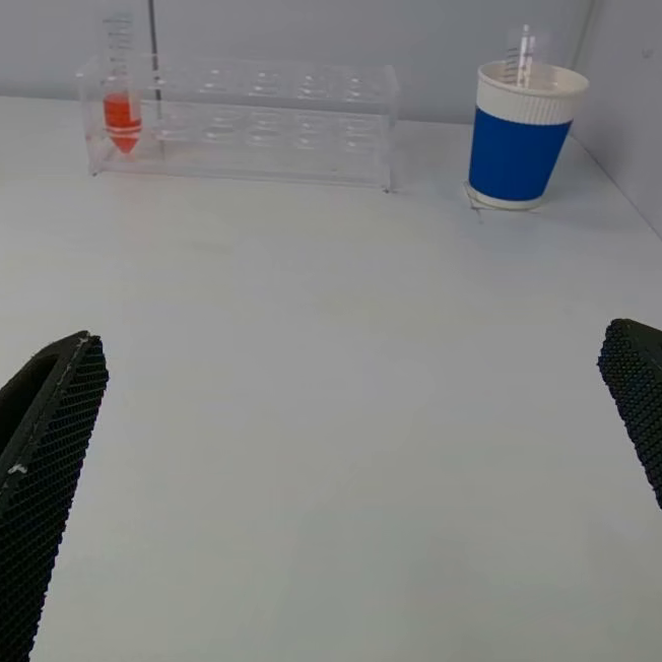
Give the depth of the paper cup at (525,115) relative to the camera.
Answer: Around 45.0 centimetres.
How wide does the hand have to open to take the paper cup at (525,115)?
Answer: Around 6.3 centimetres.
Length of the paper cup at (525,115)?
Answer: Around 8.9 centimetres.
